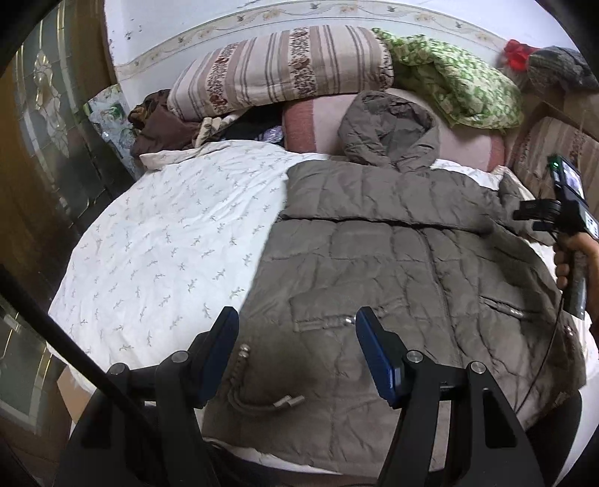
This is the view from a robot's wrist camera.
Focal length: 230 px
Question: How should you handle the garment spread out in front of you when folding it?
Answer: Smooth it flat, then fold the sleeves in.

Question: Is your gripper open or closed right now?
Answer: My gripper is open.

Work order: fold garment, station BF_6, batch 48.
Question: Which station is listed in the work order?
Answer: BF_6

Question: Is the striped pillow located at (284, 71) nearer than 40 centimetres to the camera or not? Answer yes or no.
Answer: no

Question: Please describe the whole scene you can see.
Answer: A grey quilted coat with a hood is spread out on a bed covered with a white patterned sheet. Striped and green patterned pillows are piled along the wall behind it, with some dark clothes on the left. On the right, a hand holds a black device with a small screen.

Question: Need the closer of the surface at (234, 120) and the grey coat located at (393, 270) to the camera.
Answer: the grey coat located at (393, 270)

